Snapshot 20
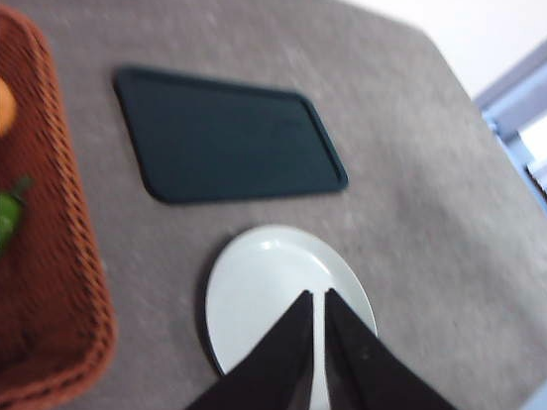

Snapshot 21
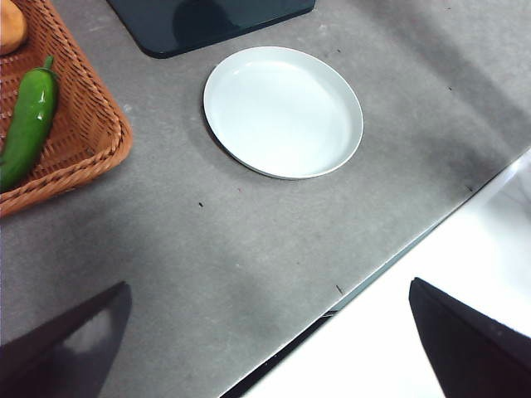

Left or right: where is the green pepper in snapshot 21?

Left

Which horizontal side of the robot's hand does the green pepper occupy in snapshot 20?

Left

